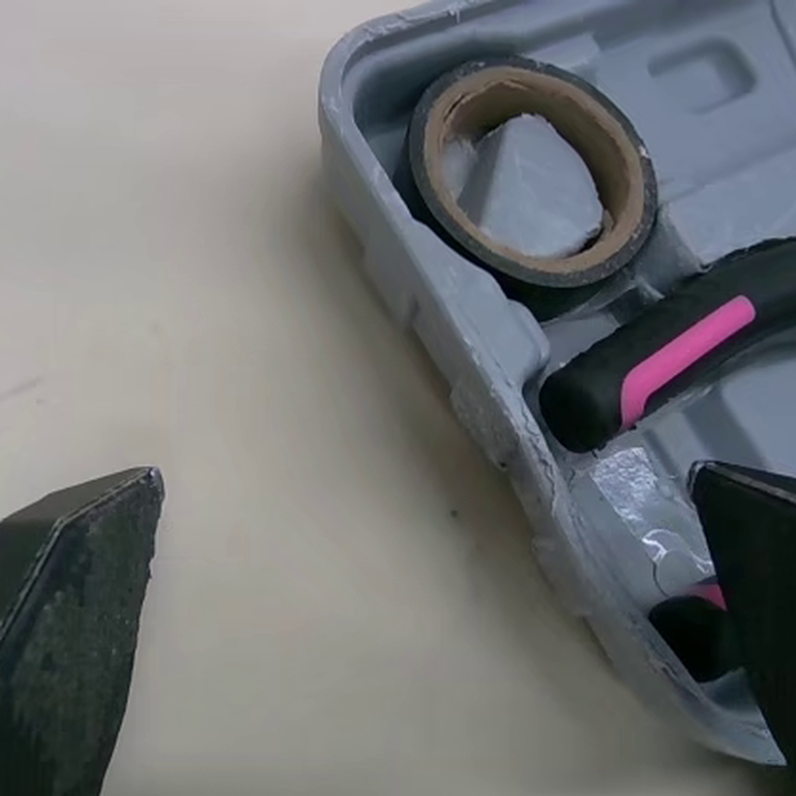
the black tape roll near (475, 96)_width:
1.6 inches
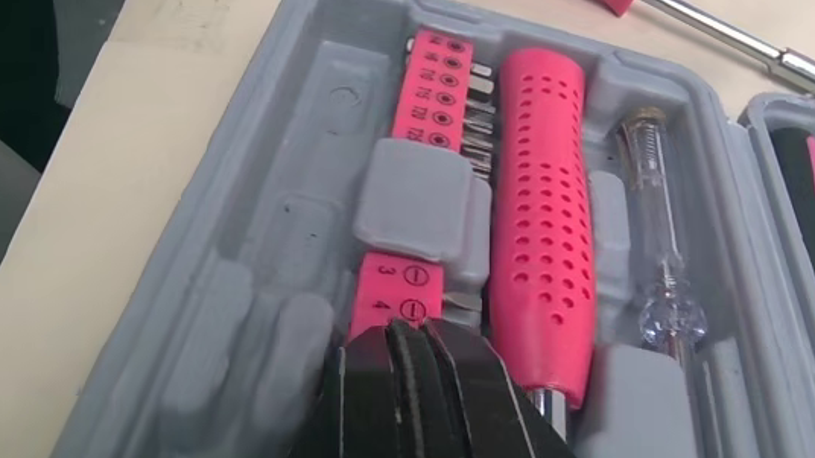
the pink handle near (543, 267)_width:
0.8 inches
